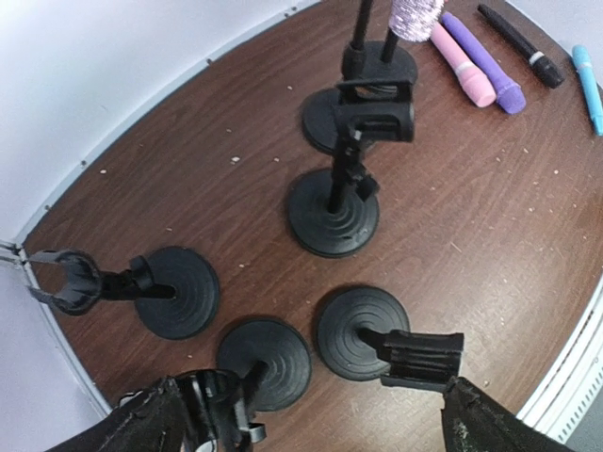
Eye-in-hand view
Input: What's the distance from my viewpoint to the spot at 415,80 in inches? No need to be exact. Answer in JSON.
Output: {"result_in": 17}
Input: How far does the spot at 268,263 lie from the point of view of this shot in inches? No need to be exact. Answer in JSON.
Output: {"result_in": 15}
Input: What's the camera depth reading for the spot at 113,248 in inches? No need to be exact. Answer in JSON.
Output: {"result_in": 15}
Input: Please report the distance between the lens and the spot at 43,217. Give it in inches. No need to be exact. Answer in JSON.
Output: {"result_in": 15}
Input: In the actual world, the spot at 553,72 is how far from the spot at 443,144 in inches? No need to be exact. Answer in JSON.
Output: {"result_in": 13}
Input: What depth would a depth sensor at the camera report for the spot at 448,124 in inches? No need to be exact. Answer in JSON.
Output: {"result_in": 17}
